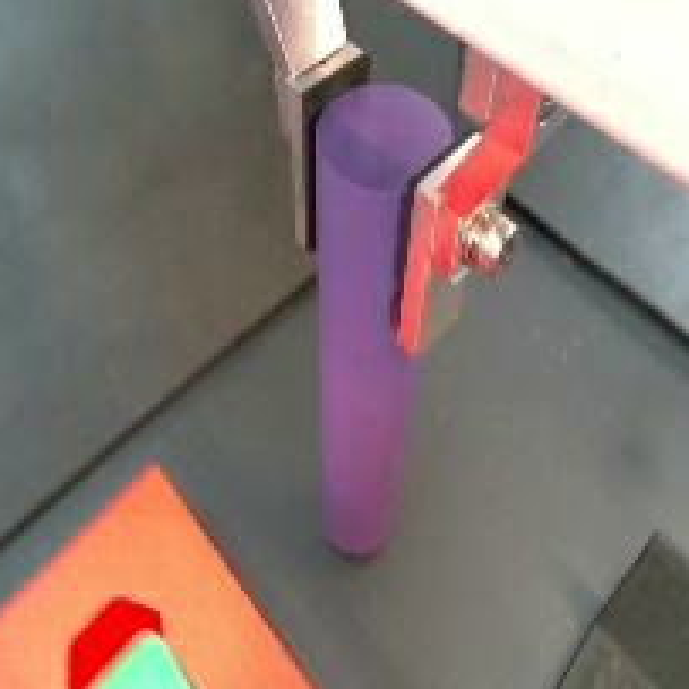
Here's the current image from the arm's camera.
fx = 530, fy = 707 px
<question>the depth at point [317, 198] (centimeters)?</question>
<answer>14.4 cm</answer>
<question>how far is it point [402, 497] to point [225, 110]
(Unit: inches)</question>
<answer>7.3 in</answer>
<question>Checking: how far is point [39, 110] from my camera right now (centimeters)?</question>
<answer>25.0 cm</answer>
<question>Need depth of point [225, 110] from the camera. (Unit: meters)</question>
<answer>0.297 m</answer>
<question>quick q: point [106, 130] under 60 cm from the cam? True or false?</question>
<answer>true</answer>
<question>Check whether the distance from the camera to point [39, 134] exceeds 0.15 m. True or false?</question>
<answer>true</answer>
